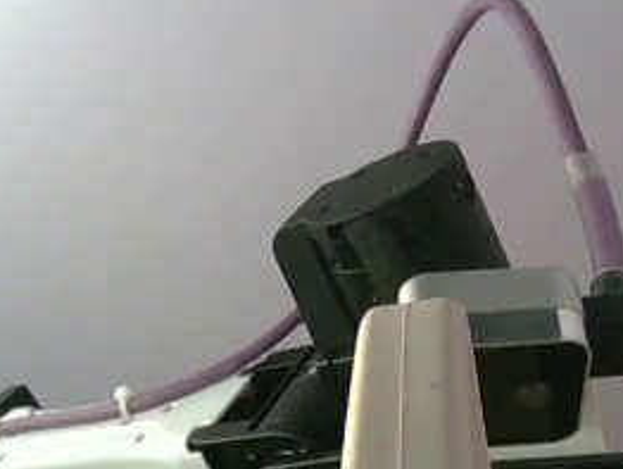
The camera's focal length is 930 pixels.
the spot at pixel <469, 263> distance from lens	30 cm
the spot at pixel <229, 58> z distance from camera	76 cm
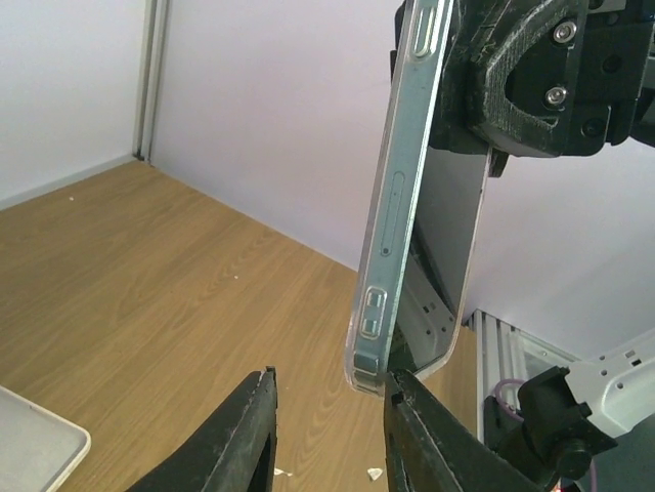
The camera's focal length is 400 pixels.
the spot at pixel <98, 82> distance from lens	64 cm
the spot at pixel <541, 450> z distance from camera	41 cm
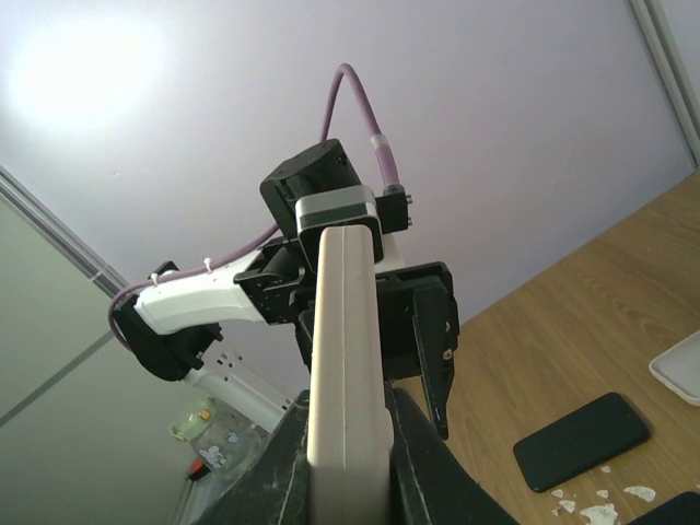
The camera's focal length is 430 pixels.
the spot at pixel <48, 427> distance from lens	99 cm
the spot at pixel <626, 85> z distance from camera	73 cm
